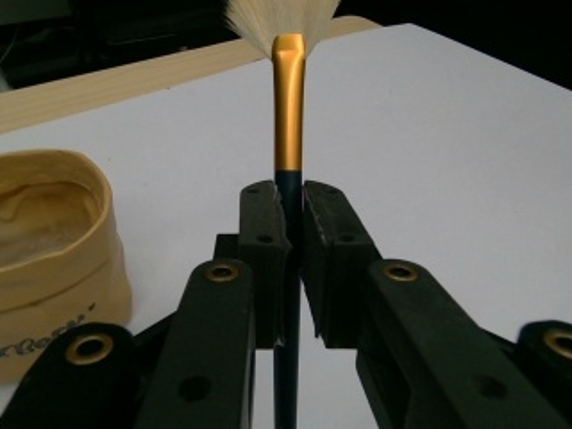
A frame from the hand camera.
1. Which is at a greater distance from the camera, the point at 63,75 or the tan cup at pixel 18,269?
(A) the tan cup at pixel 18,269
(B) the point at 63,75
(B) the point at 63,75
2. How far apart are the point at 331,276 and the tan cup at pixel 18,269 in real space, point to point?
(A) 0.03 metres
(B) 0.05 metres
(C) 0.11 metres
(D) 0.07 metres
(C) 0.11 metres
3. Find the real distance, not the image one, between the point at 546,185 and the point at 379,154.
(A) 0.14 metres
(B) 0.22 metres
(A) 0.14 metres
